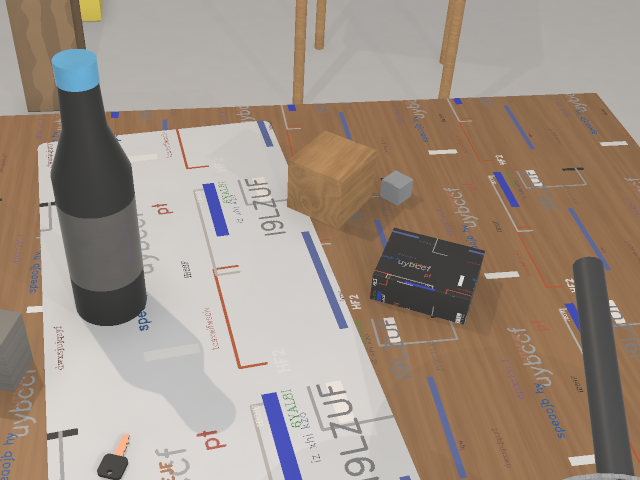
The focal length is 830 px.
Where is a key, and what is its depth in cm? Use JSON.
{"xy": [115, 461], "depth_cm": 59.0}
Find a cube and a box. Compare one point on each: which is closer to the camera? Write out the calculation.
Cube: at (396, 187), depth ≈ 83.1 cm
Box: at (427, 275), depth ≈ 71.9 cm
Compare the depths: 71.9 < 83.1
Answer: box
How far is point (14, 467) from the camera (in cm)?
58.7
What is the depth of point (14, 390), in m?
0.637
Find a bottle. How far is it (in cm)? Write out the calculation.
Position in the image: (95, 199)
Edge pixels: (54, 193), (132, 180)
Size in pixels = sqrt((132 - 54)^2 + (193 - 180)^2) = 79 px
Physical size ≈ 5.7 cm
Depth = focal length * physical size / size in pixels = 830 * 5.7 / 79 = 59.9 cm
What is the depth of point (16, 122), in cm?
92.5
